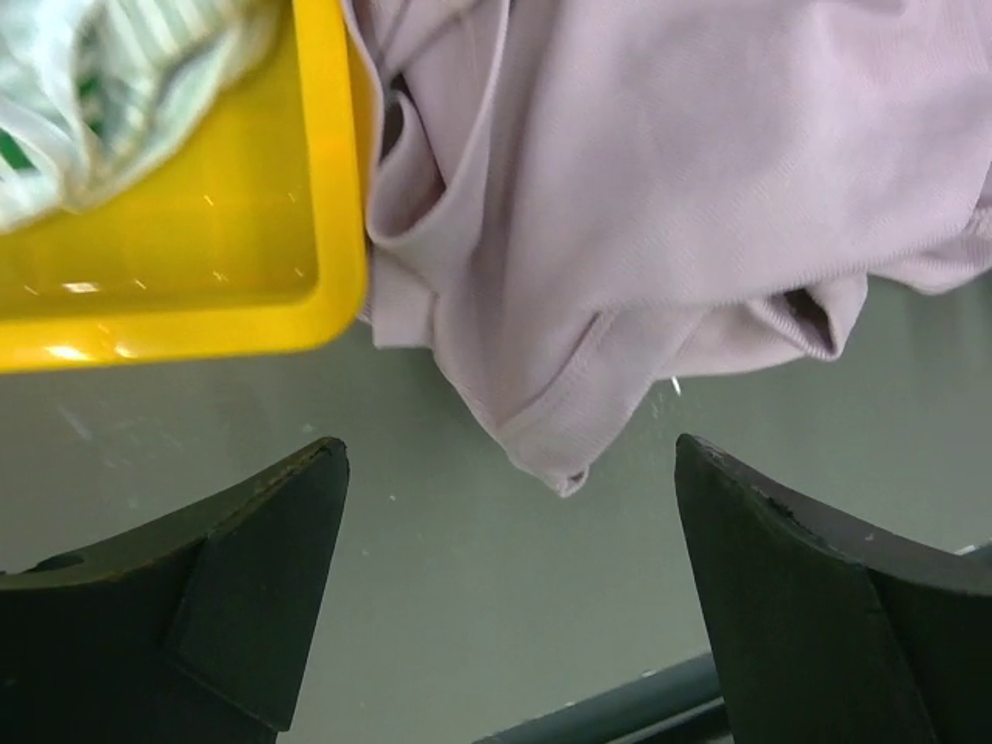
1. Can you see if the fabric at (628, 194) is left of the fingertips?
Nope.
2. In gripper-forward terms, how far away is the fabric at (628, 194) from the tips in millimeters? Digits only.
65
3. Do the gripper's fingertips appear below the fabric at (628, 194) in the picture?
Yep.
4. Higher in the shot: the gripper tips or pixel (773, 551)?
The gripper tips.
